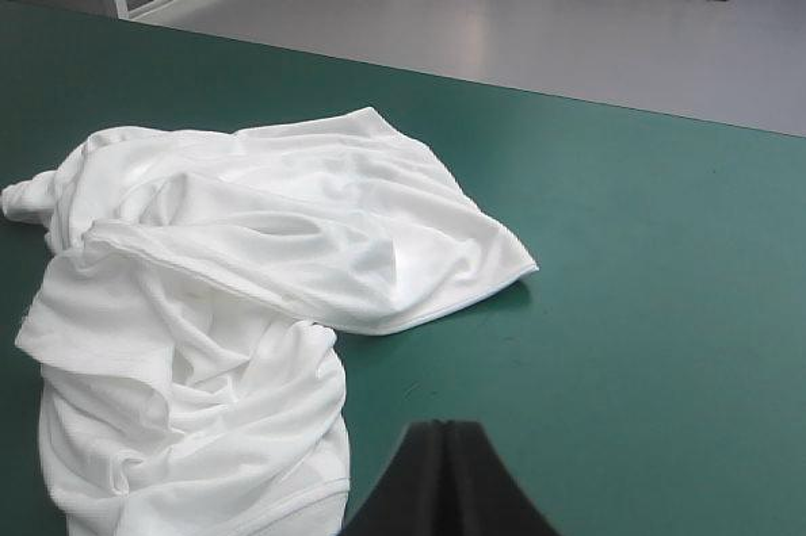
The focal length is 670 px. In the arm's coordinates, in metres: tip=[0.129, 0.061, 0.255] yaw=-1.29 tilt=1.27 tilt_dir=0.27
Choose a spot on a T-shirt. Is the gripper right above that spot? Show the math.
T-shirt: pixel (232, 340)
Spot straight below the gripper: below the image
Offset right in the image ~ -0.105 m
Offset up in the image ~ 0.196 m
Image right, in the arm's axes = (cos(yaw), sin(yaw)) = (cos(-1.29), sin(-1.29)) = (0.277, -0.961)
Image up, in the arm's axes = (-sin(yaw), cos(yaw)) = (0.961, 0.277)
Move = offset right * image right + offset up * image up = -0.105 * (0.277, -0.961) + 0.196 * (0.961, 0.277) = (0.159, 0.155) m
Target = tip + move = (0.129, 0.061) + (0.159, 0.155) = (0.288, 0.216) m
Distance to move = sqrt(0.159**2 + 0.155**2) = 0.222 m
Lined up (within 0.02 m)? 0.222 >= 0.02, so no
